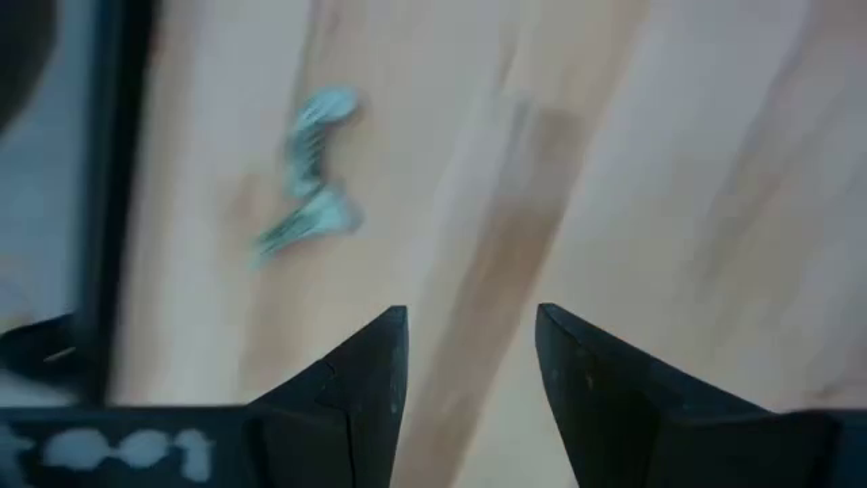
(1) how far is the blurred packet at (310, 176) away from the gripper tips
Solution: 0.122 m
